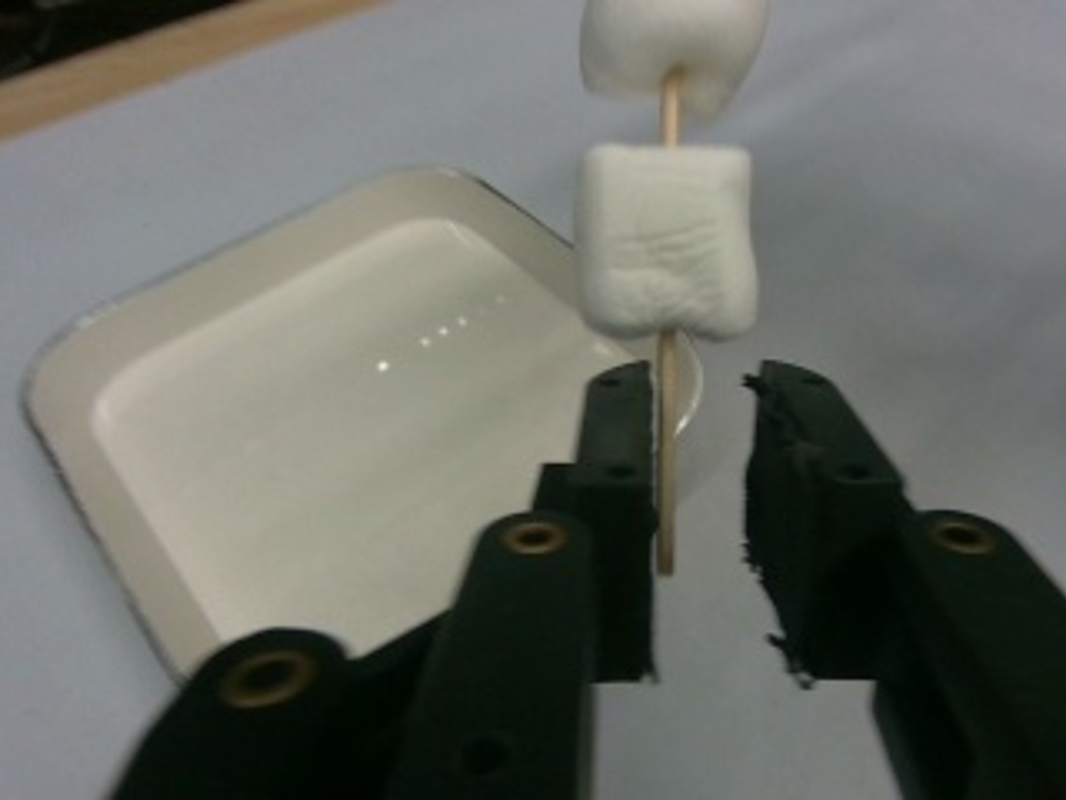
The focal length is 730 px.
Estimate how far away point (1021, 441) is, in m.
0.215
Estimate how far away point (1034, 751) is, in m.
0.049
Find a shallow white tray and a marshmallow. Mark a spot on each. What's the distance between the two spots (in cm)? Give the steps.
Shallow white tray: at (311, 408), depth: about 21.7 cm
Marshmallow: at (647, 38), depth: about 10.3 cm
Gap in the image plane: about 11.3 cm
Depth gap = 21.7 - 10.3 = 11.4 cm
Distance = sqrt(gap in the image plane^2 + depth gap^2) = sqrt(11.3^2 + 11.4^2) = 16.1 cm
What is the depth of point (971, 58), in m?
0.351
